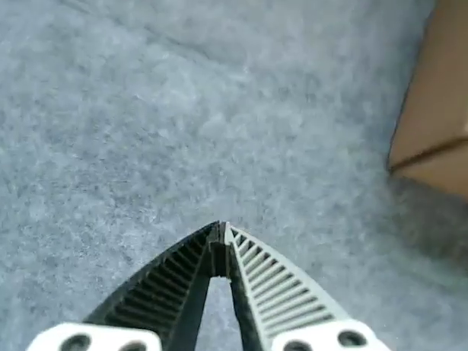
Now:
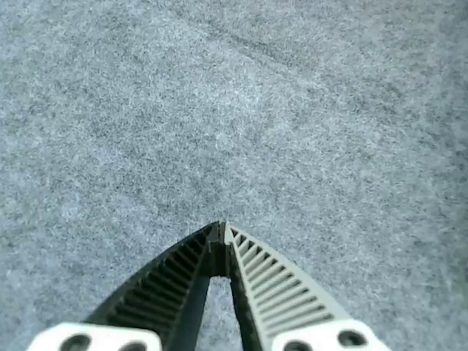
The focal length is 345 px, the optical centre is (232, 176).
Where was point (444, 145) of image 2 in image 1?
[355, 121]
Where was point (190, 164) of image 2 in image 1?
[139, 159]
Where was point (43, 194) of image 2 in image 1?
[12, 200]
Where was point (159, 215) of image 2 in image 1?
[116, 206]
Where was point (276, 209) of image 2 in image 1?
[216, 190]
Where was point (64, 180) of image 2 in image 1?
[28, 186]
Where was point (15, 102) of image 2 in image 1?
out of view
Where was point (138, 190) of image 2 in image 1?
[96, 187]
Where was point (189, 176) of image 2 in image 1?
[139, 170]
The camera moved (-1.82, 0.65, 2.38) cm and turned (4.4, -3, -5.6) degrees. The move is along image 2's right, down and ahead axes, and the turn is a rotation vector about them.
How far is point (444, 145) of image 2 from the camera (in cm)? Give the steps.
In image 1: (355, 121)
Lens distortion: small
Without the rotation = (355, 121) rotated by (-4.4, 3, 5.6) degrees = (378, 160)
Shift in x = 378 − 444 = -66 px
Pixels from centre = 378 − 232 = 146 px
Depth = (focal length × move right − pixels from centre × move ahead) / shift = (345 × (-1.82) − 146 × 2.38) / (-66) = (-627.9 − 347.48) / (-66) = -975.38 / (-66) = 14.8 cm
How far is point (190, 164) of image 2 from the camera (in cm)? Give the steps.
In image 1: (139, 159)
Lens distortion: small
Without the rotation = (139, 159) rotated by (-4.4, 3, 5.6) degrees = (159, 178)
Shift in x = 159 − 190 = -31 px
Pixels from centre = 159 − 232 = -73 px
Depth = (focal length × move right − pixels from centre × move ahead) / shift = (345 × (-1.82) − (-73) × 2.38) / (-31) = (-627.9 − (-173.74)) / (-31) = -454.16 / (-31) = 14.7 cm
